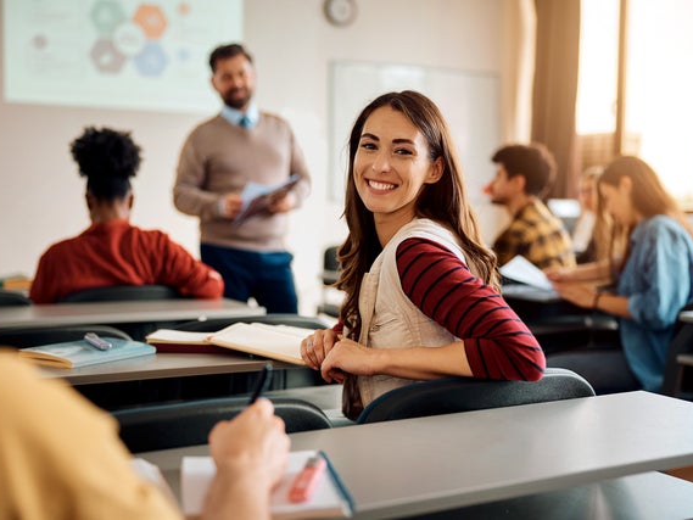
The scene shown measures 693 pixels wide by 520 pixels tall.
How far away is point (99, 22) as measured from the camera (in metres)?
5.78

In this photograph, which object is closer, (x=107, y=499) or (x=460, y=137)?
(x=107, y=499)

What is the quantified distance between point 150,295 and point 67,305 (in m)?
0.30

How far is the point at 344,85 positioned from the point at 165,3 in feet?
5.58

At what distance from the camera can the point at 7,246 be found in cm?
573

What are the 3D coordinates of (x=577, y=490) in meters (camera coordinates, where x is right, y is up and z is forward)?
(0.45, -0.45, 1.50)

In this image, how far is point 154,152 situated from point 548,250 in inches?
139

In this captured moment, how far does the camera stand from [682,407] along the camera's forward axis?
140cm

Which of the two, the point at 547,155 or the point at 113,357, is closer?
the point at 113,357

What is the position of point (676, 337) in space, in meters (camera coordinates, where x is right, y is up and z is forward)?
(1.22, -0.29, 2.87)

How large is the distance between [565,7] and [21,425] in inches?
298

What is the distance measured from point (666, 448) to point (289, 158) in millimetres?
3111

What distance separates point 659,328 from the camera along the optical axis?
3.00 m

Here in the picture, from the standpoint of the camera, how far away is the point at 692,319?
269cm

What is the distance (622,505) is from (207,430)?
0.81m

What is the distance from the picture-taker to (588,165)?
732 cm

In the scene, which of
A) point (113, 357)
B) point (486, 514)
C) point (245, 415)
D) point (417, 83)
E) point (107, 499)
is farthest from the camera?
point (417, 83)

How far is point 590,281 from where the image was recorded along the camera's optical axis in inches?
153

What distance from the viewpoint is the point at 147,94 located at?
6.04m

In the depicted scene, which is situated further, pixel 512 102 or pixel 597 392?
pixel 512 102

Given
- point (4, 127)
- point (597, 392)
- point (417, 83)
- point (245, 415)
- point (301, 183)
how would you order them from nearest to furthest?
point (245, 415)
point (597, 392)
point (301, 183)
point (4, 127)
point (417, 83)

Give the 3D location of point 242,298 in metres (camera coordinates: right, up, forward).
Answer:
(-0.50, -0.19, 3.74)

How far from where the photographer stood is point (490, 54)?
24.9 ft
